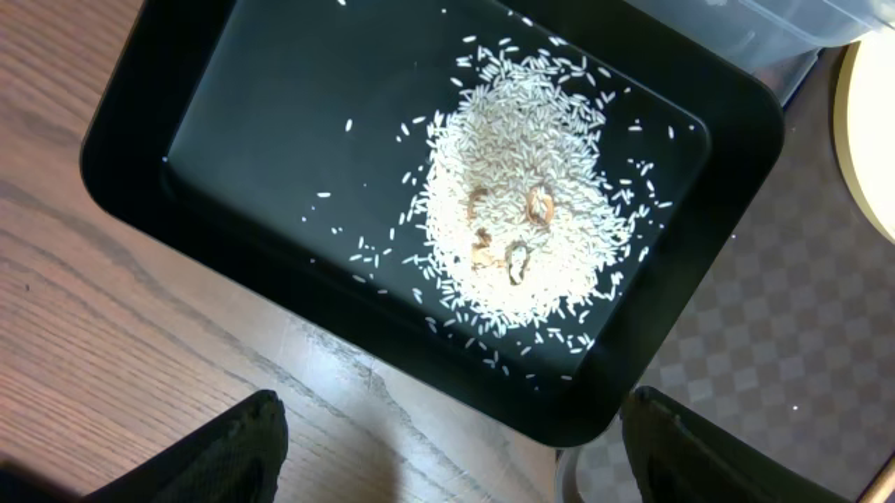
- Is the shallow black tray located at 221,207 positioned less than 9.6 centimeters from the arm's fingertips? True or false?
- false
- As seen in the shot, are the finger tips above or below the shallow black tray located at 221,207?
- below
